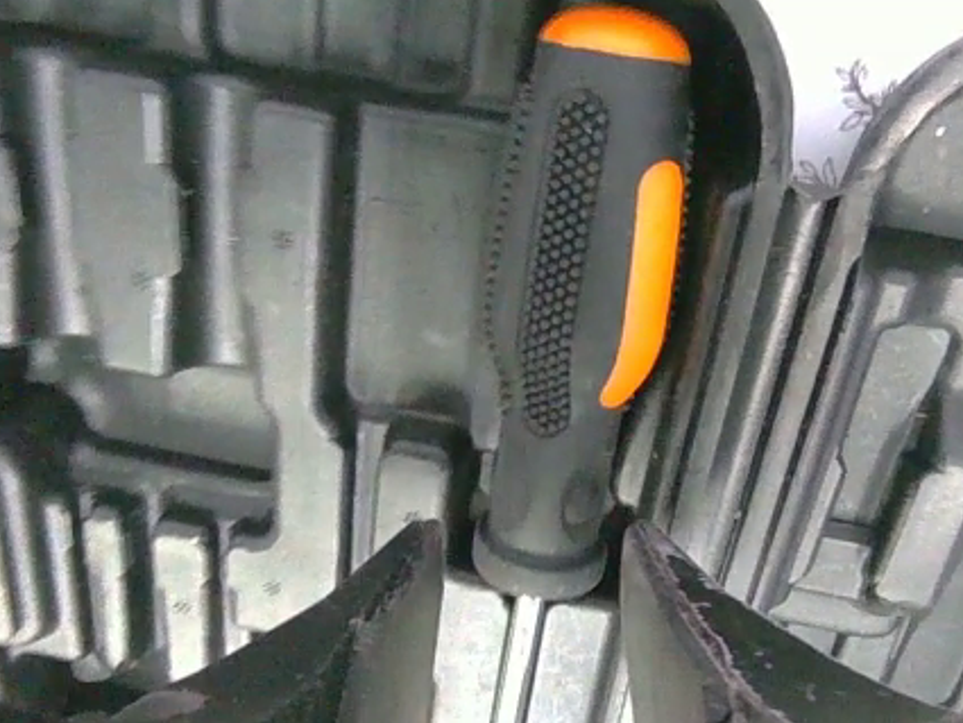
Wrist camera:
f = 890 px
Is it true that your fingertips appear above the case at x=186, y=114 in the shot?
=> no
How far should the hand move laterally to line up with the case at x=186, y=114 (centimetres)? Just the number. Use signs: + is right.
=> -5.6
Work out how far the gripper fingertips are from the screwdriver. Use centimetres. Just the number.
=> 5.9
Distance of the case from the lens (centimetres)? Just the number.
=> 14.4
